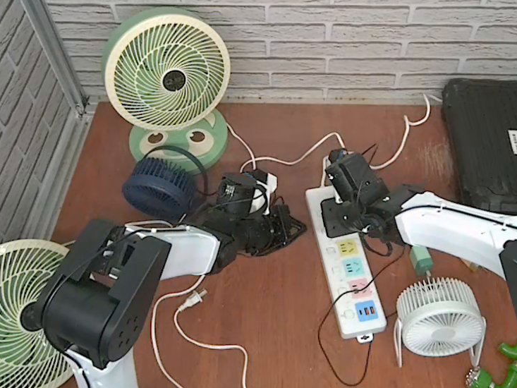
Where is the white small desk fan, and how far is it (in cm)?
(437, 317), 77.1 cm
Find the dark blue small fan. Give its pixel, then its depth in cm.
(165, 177), 104.2 cm
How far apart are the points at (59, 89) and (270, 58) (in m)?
0.495
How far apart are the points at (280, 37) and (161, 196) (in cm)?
43.8
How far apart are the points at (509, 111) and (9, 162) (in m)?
1.033
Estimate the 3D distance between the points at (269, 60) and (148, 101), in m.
0.328
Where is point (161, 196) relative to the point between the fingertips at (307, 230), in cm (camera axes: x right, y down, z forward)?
-26.8, -6.4, -1.4
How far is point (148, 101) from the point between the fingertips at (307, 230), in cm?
38.1
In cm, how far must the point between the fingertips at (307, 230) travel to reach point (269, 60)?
42.6
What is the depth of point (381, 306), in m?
0.883
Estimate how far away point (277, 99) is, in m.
1.266
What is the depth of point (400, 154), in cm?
111.3
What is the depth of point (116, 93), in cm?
91.5
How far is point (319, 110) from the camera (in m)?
1.226
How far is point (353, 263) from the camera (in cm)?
93.4
